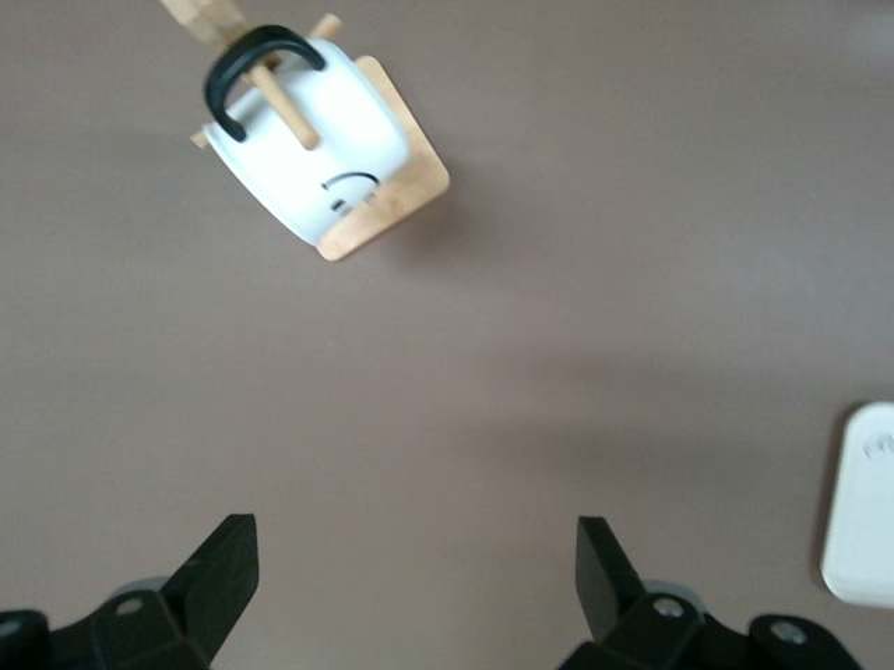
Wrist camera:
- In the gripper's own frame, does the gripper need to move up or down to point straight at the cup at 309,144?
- up
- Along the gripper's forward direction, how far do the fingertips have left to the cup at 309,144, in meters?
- 0.103 m
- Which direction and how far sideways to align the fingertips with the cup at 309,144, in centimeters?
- left: 5.7 cm
